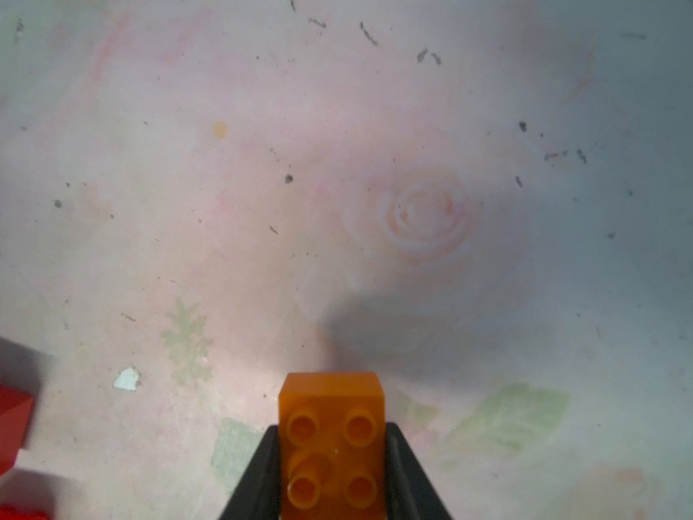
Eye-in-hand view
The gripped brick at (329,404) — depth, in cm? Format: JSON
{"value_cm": 7.9}

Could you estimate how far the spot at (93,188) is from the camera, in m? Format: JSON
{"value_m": 0.114}

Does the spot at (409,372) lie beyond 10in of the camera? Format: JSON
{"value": false}

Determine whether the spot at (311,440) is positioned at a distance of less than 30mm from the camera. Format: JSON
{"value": false}

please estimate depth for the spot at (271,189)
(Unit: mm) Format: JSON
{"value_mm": 120}

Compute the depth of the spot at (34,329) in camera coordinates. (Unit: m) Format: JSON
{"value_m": 0.116}

